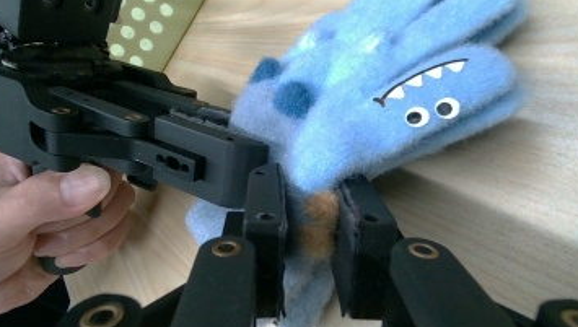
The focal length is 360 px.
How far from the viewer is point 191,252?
175 mm

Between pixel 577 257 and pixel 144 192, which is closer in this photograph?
pixel 577 257

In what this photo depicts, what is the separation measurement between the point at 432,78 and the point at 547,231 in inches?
1.94

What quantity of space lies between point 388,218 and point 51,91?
0.13 meters

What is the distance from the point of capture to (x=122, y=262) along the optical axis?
0.702 feet

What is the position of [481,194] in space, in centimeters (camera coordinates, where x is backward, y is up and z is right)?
(-10.5, -0.9, 5.5)

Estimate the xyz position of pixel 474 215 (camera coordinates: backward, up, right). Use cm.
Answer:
(-10.4, -1.5, 5.3)

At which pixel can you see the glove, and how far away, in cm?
[404,75], 9.3 cm

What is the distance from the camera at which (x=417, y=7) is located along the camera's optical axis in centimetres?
10.0

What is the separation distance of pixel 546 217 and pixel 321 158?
0.195 ft

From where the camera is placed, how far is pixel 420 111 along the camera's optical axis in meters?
0.08

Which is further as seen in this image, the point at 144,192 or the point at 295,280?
the point at 144,192

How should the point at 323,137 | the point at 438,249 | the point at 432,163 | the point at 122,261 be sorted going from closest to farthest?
1. the point at 438,249
2. the point at 323,137
3. the point at 432,163
4. the point at 122,261

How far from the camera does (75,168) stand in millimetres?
127

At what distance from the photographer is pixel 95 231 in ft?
0.57

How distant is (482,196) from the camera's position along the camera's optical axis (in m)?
0.10

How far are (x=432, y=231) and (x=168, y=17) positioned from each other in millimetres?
243

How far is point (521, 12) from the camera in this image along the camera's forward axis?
0.11 metres
